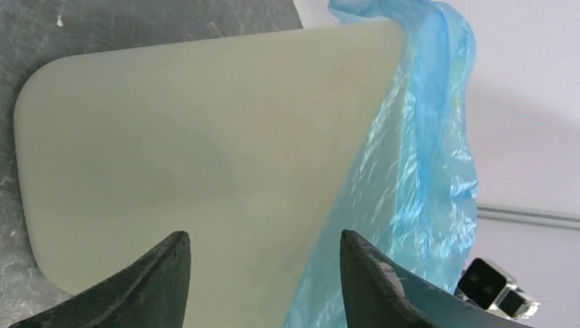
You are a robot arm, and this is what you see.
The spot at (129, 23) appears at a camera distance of 37.6 cm.
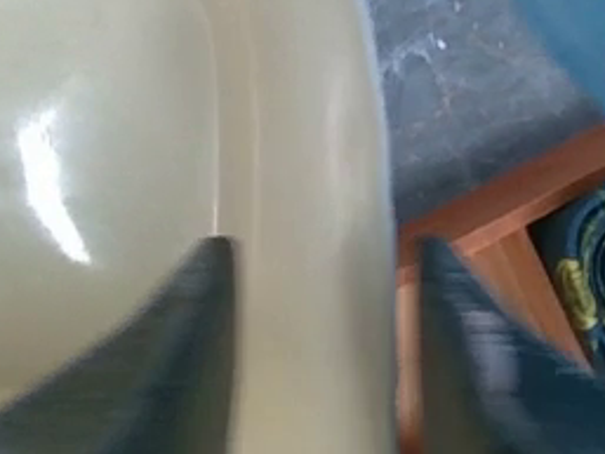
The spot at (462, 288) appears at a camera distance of 12.0 cm.
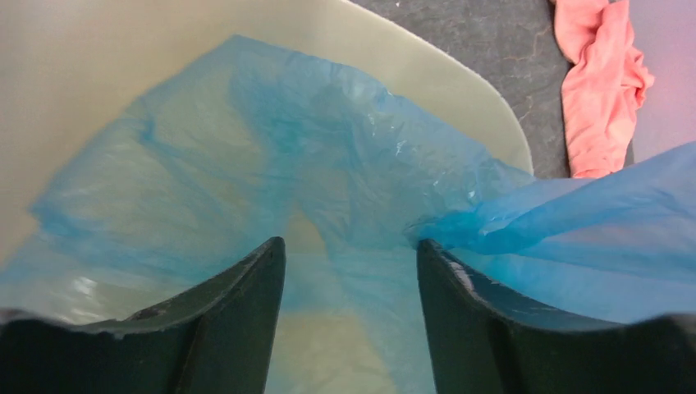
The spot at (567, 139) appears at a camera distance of 60.0 cm.
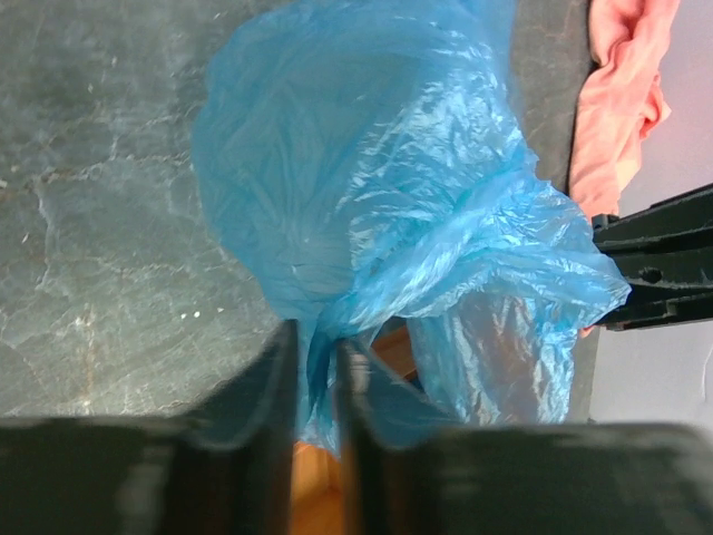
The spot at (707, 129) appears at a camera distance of 70.4 cm.
